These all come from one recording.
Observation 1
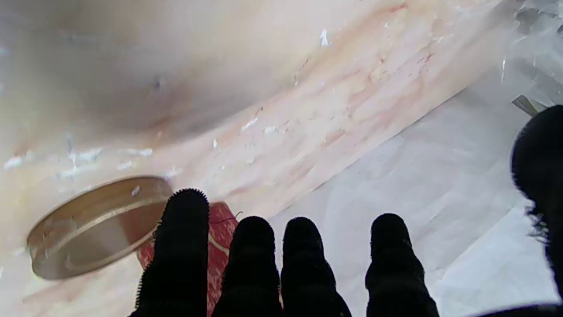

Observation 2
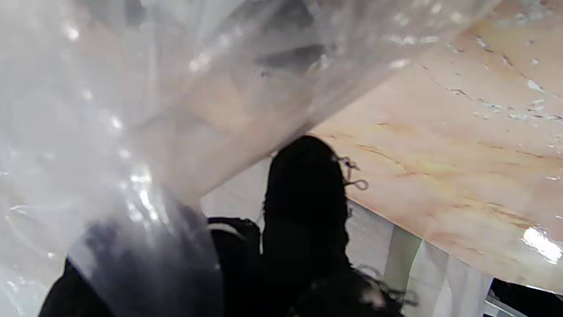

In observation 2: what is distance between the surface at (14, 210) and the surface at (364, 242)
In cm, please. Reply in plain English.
The surface at (364, 242) lies at a distance from the surface at (14, 210) of about 47.1 cm.
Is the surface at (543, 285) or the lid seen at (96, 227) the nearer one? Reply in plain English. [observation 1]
Of the surface at (543, 285) and the lid seen at (96, 227), the one in front from the camera's view is the lid seen at (96, 227).
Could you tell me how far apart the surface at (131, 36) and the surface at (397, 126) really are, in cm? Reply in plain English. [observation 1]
The direct distance between the surface at (131, 36) and the surface at (397, 126) works out to 53.1 cm.
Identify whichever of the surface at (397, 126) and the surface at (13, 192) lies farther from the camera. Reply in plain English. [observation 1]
In terms of distance to the camera, between the surface at (397, 126) and the surface at (13, 192) the larger belongs to the surface at (397, 126).
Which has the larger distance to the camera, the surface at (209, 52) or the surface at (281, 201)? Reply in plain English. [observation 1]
Of the surface at (209, 52) and the surface at (281, 201), the more distant from the viewpoint is the surface at (281, 201).
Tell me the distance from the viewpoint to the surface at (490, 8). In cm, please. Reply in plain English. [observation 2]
The surface at (490, 8) is at a depth of 16.4 cm.
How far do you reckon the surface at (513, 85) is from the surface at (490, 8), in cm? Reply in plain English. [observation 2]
The distance from the surface at (513, 85) to the surface at (490, 8) is 5.5 cm.
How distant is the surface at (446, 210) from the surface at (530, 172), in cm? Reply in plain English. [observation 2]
The distance of the surface at (530, 172) from the surface at (446, 210) is about 16.4 cm.
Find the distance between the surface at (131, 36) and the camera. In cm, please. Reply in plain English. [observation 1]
Along the camera's viewing axis, the surface at (131, 36) is 12.9 cm out.
